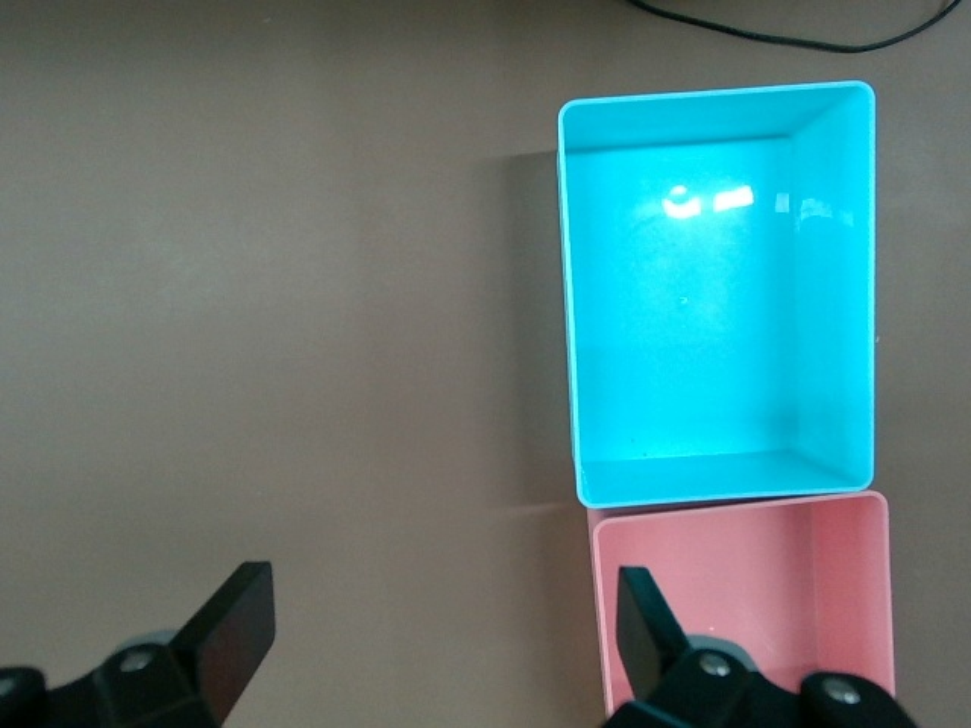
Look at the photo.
Is a gripper opening of 360 millimetres too small to fit around the blue bin at (716,208)?
A: No B: Yes
A: No
Which way in the image, up or down, should the robot move the pink bin at (777,577) to put it at the blue bin at (716,208)?
A: down B: up
B: up
